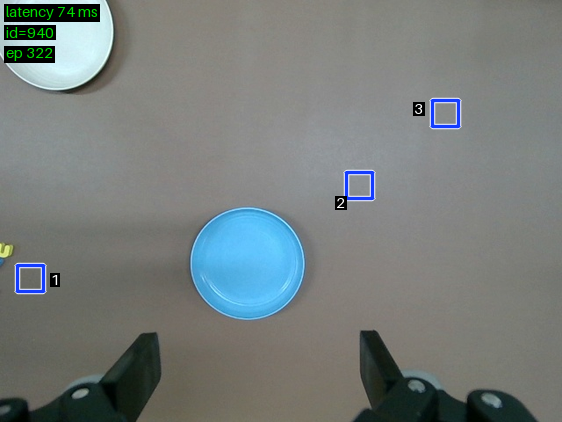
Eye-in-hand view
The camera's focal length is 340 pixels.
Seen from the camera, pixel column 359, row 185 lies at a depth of 602 mm.
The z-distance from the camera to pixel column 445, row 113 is 591 mm.
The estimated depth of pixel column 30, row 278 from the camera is 616 mm.
